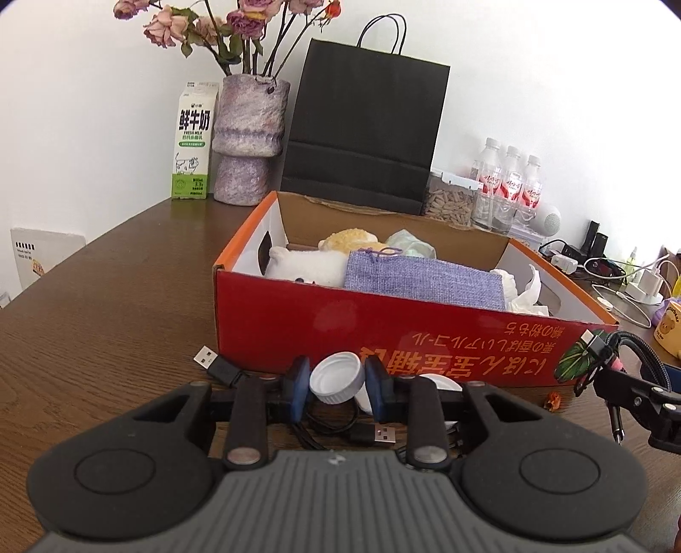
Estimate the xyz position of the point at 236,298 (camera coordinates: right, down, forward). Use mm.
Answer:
(-57, 8, 172)

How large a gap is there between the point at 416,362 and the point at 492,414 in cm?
12.8

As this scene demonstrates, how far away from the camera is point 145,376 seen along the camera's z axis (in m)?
0.175

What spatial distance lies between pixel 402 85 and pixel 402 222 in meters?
0.283

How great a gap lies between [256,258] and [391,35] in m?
0.588

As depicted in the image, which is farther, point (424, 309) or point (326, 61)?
point (326, 61)

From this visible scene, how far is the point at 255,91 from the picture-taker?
0.456 meters

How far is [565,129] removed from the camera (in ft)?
1.912

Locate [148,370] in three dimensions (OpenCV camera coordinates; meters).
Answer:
(-0.127, 0.057, 0.180)

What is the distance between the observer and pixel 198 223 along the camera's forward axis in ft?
1.457

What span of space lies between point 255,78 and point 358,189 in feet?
0.891

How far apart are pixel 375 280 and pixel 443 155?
20.14 inches

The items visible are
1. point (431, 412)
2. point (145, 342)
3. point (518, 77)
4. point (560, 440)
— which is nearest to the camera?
point (560, 440)

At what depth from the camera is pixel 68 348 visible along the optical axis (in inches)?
6.71

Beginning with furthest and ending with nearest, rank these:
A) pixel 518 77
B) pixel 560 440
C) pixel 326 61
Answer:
pixel 518 77
pixel 326 61
pixel 560 440

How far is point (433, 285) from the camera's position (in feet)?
0.817

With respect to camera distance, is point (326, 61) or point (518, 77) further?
point (518, 77)

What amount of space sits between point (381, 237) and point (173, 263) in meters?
0.252

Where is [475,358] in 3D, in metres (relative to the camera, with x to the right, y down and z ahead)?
(0.094, 0.051, 0.200)

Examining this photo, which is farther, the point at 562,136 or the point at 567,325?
the point at 562,136

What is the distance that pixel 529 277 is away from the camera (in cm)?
35.1

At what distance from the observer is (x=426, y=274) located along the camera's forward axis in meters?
0.252

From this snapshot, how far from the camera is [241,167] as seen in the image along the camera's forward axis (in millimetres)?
531
